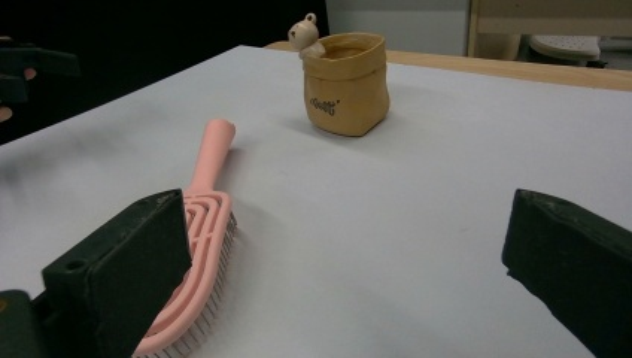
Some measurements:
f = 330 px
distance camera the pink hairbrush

20.6 centimeters

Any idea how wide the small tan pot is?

7.6 centimeters

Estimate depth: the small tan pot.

27.6 centimeters

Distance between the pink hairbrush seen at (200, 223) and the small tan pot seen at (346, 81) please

16.5 centimeters

